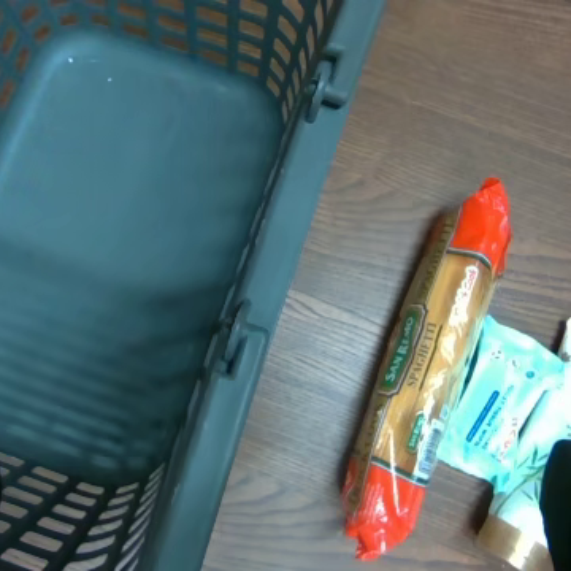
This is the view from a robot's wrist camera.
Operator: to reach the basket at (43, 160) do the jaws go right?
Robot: nope
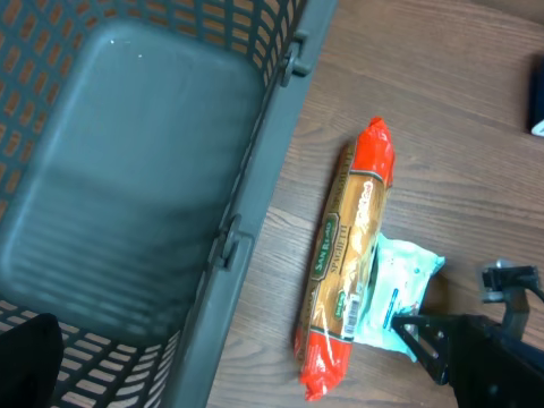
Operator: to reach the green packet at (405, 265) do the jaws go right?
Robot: yep
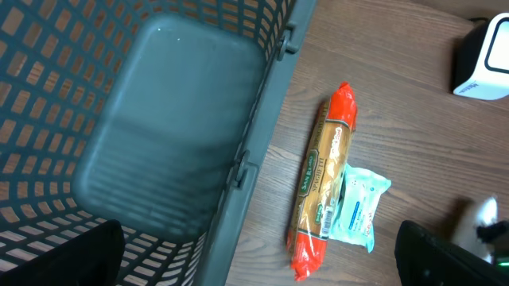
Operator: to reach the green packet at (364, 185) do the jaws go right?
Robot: yep
